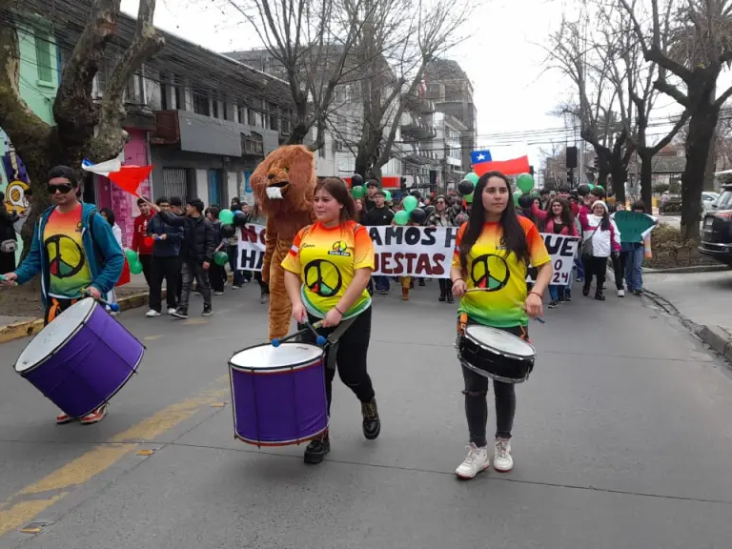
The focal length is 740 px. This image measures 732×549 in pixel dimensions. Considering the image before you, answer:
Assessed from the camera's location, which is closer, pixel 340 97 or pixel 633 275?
pixel 633 275

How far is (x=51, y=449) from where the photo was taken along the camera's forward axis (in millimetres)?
4464

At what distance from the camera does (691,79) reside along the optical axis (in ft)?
52.2

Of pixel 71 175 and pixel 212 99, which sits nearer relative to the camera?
pixel 71 175

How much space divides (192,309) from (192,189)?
1395 cm

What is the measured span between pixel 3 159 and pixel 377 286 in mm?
8256

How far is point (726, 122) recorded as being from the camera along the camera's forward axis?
47.5m

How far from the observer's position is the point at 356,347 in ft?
13.9

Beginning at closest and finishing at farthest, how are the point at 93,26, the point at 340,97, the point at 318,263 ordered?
the point at 318,263 → the point at 93,26 → the point at 340,97

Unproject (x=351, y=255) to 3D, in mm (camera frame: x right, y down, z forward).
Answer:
(-83, -104, 4112)

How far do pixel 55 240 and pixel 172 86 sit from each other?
19168mm

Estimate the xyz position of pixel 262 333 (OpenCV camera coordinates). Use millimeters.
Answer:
(-1207, 684, 8575)

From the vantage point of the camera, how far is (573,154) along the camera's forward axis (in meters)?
24.8

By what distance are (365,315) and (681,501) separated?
6.21 ft

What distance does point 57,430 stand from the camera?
4.83m

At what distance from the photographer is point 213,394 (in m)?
5.72

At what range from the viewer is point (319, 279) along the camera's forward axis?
4.14 metres

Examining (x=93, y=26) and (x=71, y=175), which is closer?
(x=71, y=175)

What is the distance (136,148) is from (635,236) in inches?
561

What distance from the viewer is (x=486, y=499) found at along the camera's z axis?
3.68m

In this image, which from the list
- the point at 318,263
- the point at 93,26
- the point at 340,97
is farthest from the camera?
the point at 340,97

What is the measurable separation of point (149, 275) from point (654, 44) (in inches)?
443

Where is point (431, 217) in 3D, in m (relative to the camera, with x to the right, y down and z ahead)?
(1.12, -0.98, 12.70)
